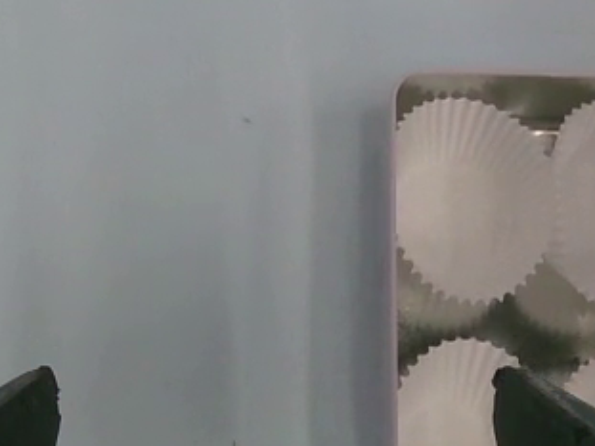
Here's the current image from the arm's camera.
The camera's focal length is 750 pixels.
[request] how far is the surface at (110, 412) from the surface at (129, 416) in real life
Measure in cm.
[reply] 0.8
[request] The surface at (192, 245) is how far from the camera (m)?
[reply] 0.301
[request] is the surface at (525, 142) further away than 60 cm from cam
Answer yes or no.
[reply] no
